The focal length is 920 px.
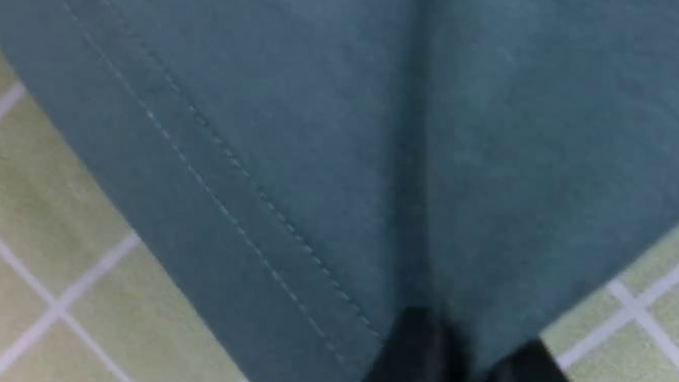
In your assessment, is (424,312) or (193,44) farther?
(193,44)

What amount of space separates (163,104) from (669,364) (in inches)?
4.26

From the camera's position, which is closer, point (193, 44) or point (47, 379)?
point (193, 44)

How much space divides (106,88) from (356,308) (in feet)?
0.181

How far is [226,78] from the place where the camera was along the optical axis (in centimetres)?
15.2

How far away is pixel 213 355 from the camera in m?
0.203

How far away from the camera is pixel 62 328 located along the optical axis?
21.1 centimetres

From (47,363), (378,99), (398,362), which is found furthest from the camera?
(47,363)

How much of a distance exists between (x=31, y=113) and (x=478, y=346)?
0.432ft

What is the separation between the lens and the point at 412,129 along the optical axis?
144 mm

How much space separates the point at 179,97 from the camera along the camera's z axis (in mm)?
154

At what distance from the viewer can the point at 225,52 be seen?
152mm

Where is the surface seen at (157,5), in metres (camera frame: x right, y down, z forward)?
(-0.030, -0.031, 0.154)

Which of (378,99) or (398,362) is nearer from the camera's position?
(398,362)

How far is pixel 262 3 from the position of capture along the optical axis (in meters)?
0.149

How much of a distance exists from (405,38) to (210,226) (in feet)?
0.147

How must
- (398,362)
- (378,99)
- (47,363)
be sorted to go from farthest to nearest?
(47,363) > (378,99) > (398,362)

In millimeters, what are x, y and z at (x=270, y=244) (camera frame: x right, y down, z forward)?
(-11, 9, 153)

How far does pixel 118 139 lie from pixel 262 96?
26 mm

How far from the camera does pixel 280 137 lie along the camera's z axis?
0.493 feet

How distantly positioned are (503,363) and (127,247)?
12.2 centimetres

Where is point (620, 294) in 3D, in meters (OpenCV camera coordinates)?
(0.055, 0.021, 0.178)

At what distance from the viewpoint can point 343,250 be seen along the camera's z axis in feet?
0.493
